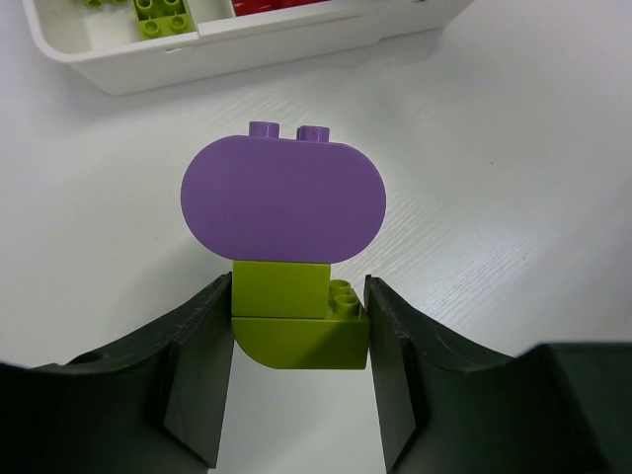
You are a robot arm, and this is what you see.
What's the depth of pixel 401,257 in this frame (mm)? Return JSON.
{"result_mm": 275}
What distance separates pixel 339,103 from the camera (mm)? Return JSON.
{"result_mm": 274}
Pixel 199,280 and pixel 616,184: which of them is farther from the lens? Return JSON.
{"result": "pixel 616,184"}
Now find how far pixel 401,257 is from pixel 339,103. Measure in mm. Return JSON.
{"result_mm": 118}
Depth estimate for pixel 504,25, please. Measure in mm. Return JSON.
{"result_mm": 303}
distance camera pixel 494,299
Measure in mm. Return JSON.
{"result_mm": 286}
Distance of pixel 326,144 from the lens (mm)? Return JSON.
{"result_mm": 112}
